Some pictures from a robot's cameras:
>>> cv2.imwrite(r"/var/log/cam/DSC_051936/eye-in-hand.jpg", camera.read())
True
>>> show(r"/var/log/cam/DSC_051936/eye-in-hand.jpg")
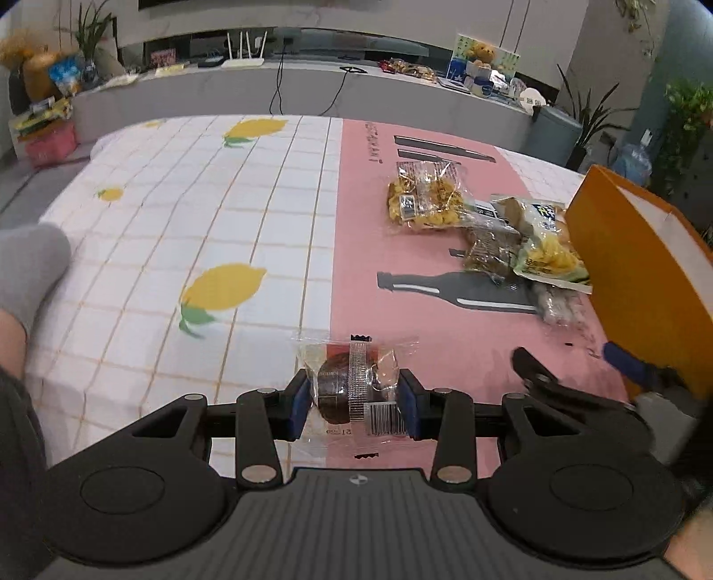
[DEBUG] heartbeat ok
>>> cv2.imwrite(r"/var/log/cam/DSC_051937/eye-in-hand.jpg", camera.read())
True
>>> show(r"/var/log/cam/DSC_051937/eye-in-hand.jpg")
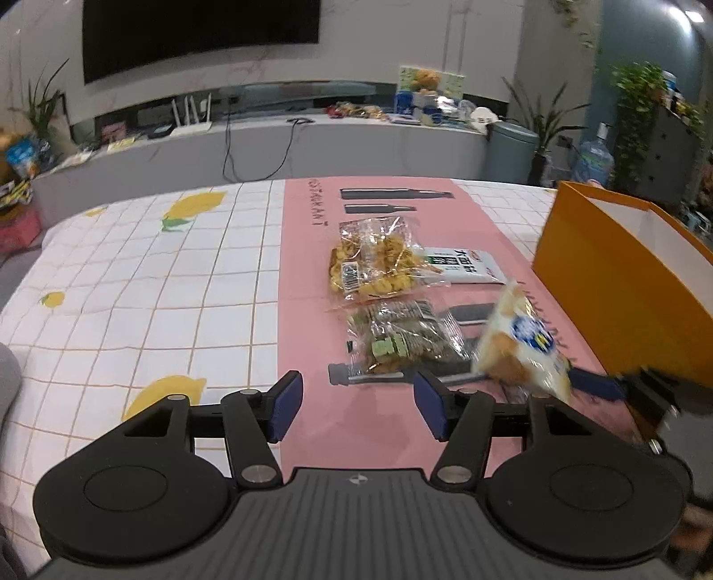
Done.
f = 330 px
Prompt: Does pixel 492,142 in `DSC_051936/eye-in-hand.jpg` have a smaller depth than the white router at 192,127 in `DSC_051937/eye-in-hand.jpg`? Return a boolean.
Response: false

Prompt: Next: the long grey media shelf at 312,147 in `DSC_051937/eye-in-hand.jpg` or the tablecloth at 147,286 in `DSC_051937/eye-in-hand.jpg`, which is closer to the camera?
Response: the tablecloth

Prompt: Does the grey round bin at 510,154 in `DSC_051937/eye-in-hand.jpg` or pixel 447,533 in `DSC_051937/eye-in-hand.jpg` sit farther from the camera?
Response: the grey round bin at 510,154 in `DSC_051937/eye-in-hand.jpg`

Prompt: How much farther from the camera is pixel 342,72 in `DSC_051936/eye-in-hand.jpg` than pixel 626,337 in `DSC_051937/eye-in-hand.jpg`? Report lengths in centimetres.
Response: 100.7 cm

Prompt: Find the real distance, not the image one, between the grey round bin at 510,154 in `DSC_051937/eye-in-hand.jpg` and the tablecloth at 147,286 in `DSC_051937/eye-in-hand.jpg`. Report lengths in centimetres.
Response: 162.6 cm

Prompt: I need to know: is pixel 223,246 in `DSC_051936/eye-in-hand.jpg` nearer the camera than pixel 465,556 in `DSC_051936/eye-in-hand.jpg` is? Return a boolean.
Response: false

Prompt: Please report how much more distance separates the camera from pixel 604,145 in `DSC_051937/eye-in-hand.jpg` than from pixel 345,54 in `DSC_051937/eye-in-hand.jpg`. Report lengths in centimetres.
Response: 40.3 cm

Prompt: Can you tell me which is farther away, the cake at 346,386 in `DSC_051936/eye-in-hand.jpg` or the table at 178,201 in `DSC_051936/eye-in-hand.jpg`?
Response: the table

